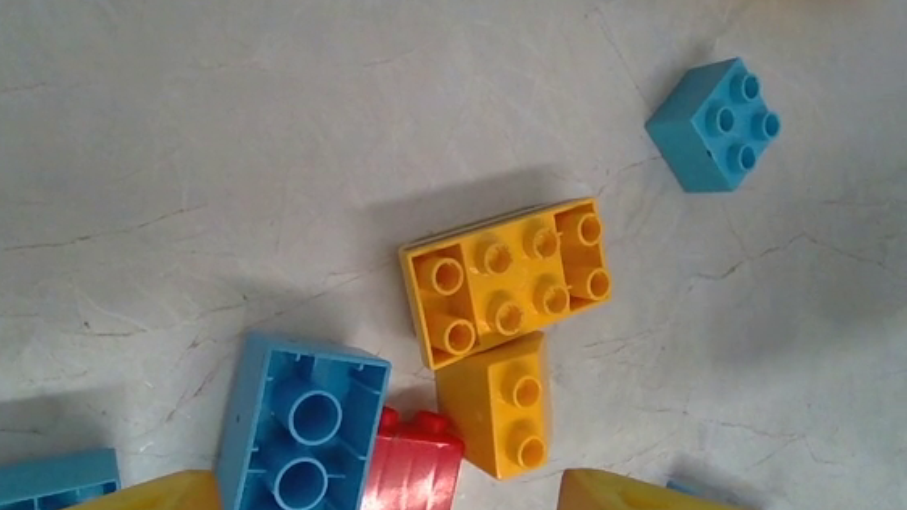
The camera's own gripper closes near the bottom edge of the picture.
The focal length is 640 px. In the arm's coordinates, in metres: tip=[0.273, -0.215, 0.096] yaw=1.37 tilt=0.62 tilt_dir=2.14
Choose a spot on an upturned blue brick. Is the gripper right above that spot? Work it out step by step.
Upturned blue brick: at (296, 472)
Going straight down, the gripper lands at: (269, 413)
Error right in the image ≈ 0.007 m
Error up in the image ≈ -0.016 m
Image right, in the arm's axes = (cos(yaw), sin(yaw)) = (cos(1.37), sin(1.37)) = (0.199, 0.980)
Image up, in the arm's axes = (-sin(yaw), cos(yaw)) = (-0.980, 0.199)
Move = error right × image right + error up × image up = 0.007 × (0.199, 0.980) + (-0.016) × (-0.980, 0.199) = (0.017, 0.004) m
Goal = tip + move = (0.273, -0.215) + (0.017, 0.004) = (0.290, -0.211) m
Length of the move = √(0.017² + 0.004²) = 0.017 m
Lined up (within 0.02 m)? 0.017 < 0.02, so yes
